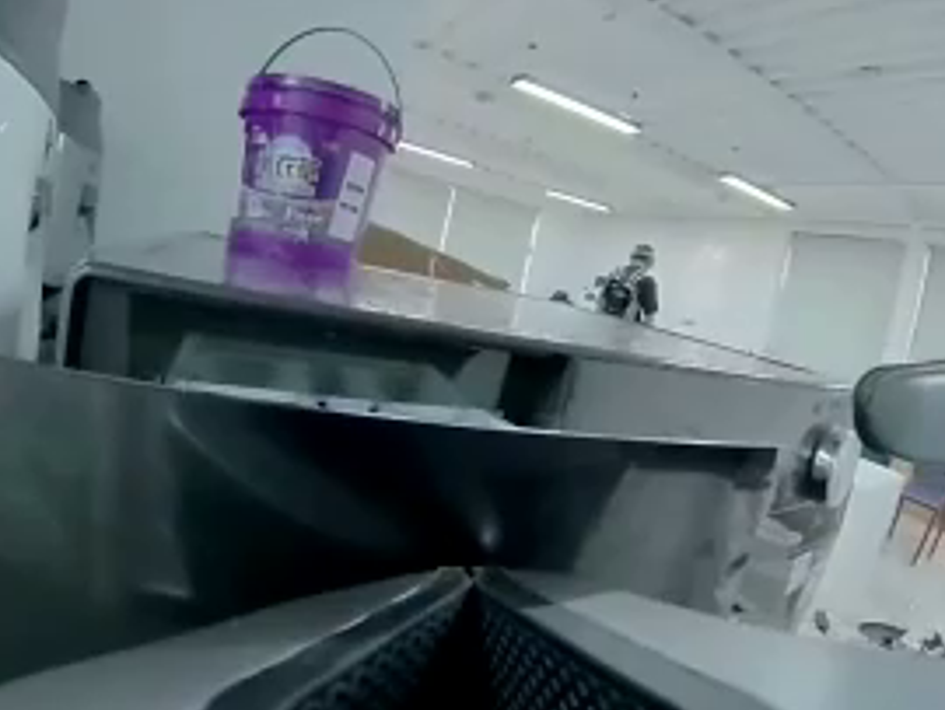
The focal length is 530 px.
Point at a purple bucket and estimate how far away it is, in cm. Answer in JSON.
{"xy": [316, 141], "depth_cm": 46.6}
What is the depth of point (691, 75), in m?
3.23
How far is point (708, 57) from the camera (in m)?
2.94
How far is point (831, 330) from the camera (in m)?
5.02
